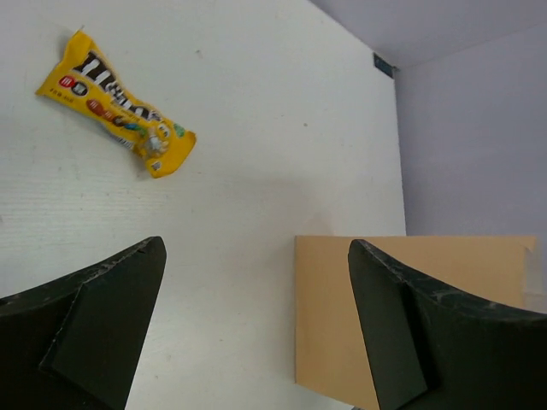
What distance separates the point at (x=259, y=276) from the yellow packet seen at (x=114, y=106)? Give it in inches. Around 10.2 inches, point to point.
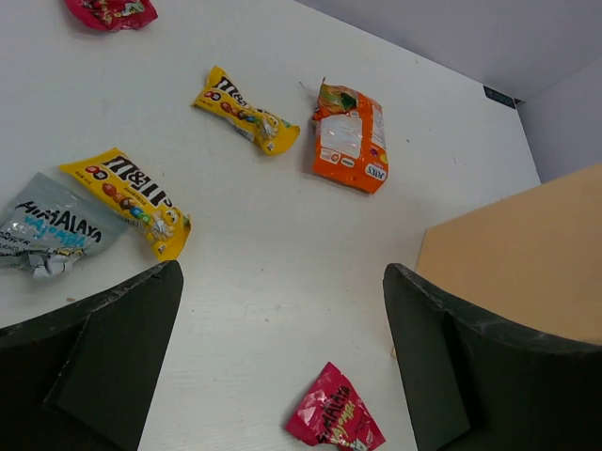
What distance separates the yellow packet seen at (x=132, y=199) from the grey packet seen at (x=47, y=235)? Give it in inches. Around 3.0 inches, point to point.
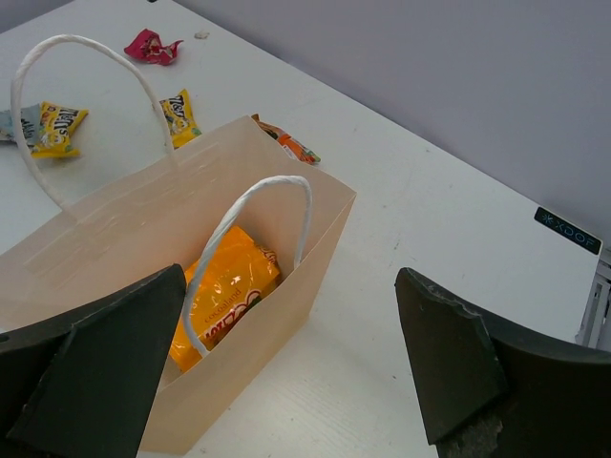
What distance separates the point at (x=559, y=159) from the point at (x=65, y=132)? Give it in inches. Around 29.7 inches, point to point.
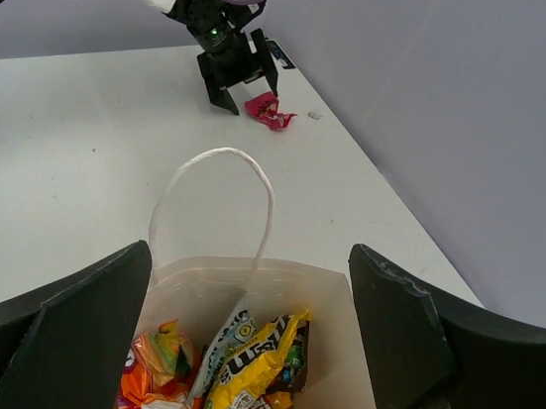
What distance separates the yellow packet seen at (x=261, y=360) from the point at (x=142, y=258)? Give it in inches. Around 7.9 inches, point to point.
